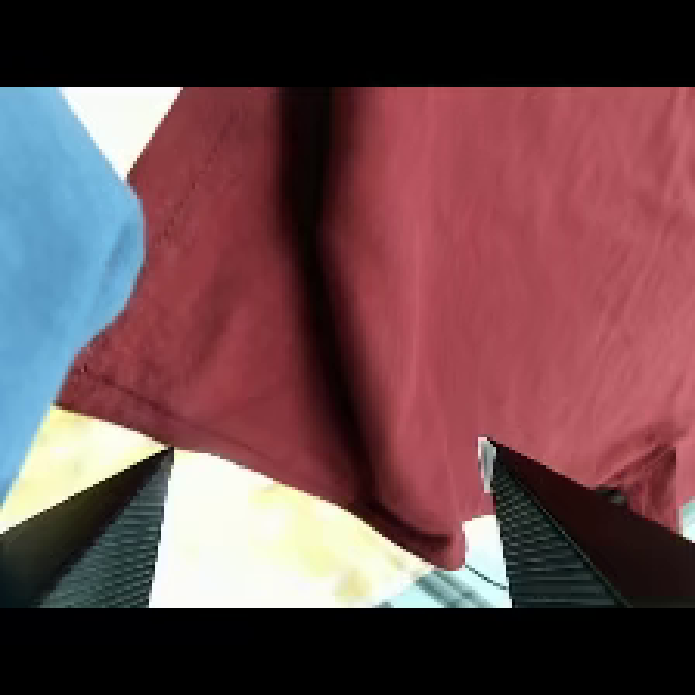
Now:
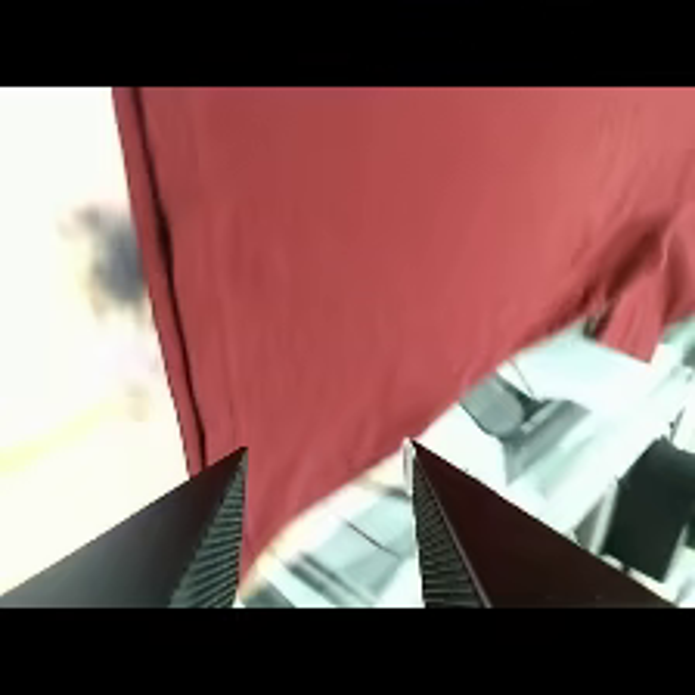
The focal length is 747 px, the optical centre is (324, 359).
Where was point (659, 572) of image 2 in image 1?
out of view
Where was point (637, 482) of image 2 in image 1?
out of view
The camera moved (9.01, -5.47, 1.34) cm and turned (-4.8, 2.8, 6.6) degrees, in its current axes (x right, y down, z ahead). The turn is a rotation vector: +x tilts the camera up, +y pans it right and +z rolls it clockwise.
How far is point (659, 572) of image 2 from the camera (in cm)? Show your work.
Same point in image 1: out of view, so can't triangulate
Estimated depth ≈ 75.7 cm
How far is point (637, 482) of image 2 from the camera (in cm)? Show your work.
Same point in image 1: out of view, so can't triangulate
Estimated depth ≈ 75.1 cm
